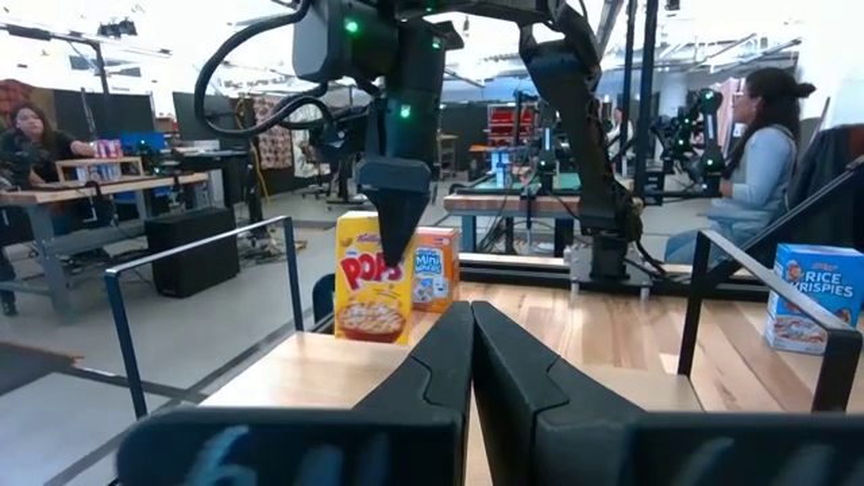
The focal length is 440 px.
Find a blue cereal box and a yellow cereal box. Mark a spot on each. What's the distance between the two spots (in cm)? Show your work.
Blue cereal box: at (824, 269), depth ~ 50.5 cm
Yellow cereal box: at (373, 285), depth ~ 41.2 cm
Gap across the image ~ 51.3 cm
Depth gap = 50.5 - 41.2 = 9.3 cm
Total distance = sqrt(gap across the image**2 + depth gap**2) = sqrt(51.3**2 + 9.3**2) = 52.1 cm
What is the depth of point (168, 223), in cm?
307.1
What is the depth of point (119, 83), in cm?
423.4
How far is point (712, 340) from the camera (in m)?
0.547
